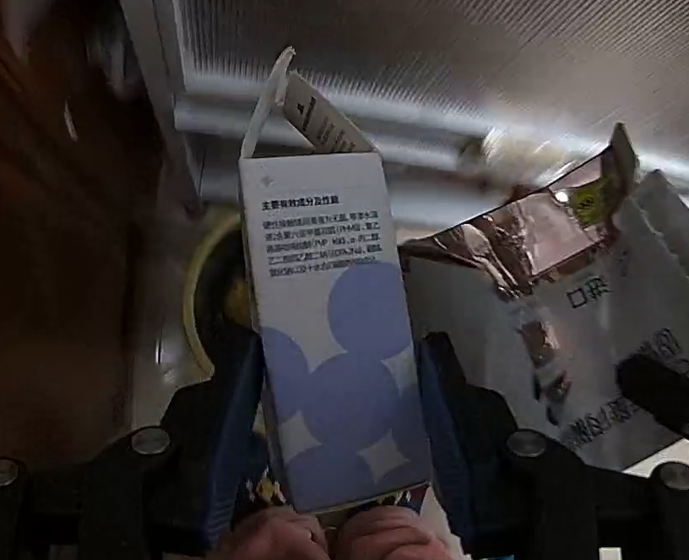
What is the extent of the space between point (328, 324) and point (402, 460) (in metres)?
0.04

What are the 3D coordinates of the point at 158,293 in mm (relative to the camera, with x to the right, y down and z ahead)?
(-267, 24, 722)

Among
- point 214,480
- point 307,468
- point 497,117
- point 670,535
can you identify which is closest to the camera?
point 670,535

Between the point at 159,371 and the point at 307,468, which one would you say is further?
the point at 159,371

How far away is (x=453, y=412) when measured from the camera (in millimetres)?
102

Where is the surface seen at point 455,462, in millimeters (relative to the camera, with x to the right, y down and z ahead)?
(20, 34, 92)

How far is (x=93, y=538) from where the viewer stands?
61mm

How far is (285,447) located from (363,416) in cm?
1.9

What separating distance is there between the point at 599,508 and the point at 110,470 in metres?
0.08

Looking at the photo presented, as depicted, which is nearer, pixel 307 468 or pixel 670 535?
pixel 670 535

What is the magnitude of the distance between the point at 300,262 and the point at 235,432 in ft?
0.13

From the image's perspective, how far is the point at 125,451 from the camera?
3.13 inches

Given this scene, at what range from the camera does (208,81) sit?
31.1 centimetres

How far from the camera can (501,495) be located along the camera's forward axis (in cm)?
7.7

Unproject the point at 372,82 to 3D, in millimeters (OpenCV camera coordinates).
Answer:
(17, -119, 299)

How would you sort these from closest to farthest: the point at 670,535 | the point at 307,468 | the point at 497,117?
the point at 670,535 → the point at 307,468 → the point at 497,117

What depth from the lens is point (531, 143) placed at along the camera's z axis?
1.186 feet

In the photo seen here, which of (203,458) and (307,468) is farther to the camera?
(307,468)

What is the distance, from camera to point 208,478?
0.08 metres

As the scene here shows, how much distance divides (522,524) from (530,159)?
0.37 meters

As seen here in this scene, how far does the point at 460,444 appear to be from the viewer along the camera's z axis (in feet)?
0.30

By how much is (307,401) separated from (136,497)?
0.05 metres

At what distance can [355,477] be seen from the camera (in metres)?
0.11
